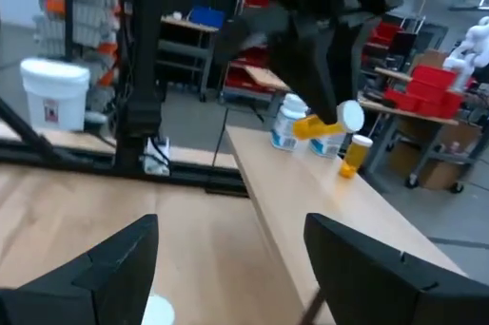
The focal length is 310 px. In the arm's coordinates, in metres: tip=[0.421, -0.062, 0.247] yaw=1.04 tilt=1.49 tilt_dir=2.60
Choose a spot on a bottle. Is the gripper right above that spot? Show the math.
Bottle: pixel (310, 128)
Spot straight below the gripper: below the image
Offset right in the image ≈ 0.095 m
Offset up in the image ≈ 0.189 m
Image right, in the arm's axes = (cos(yaw), sin(yaw)) = (cos(1.04), sin(1.04)) = (0.506, 0.862)
Image up, in the arm's axes = (-sin(yaw), cos(yaw)) = (-0.862, 0.506)
Move = offset right · image right + offset up · image up = 0.095 · (0.506, 0.862) + 0.189 · (-0.862, 0.506) = (-0.115, 0.178) m
Target = tip + move = (0.421, -0.062) + (-0.115, 0.178) = (0.306, 0.116) m
Length of the move = √((-0.115)² + 0.178²) = 0.212 m
Lined up (within 0.02 m)? 0.212 ≥ 0.02, so no
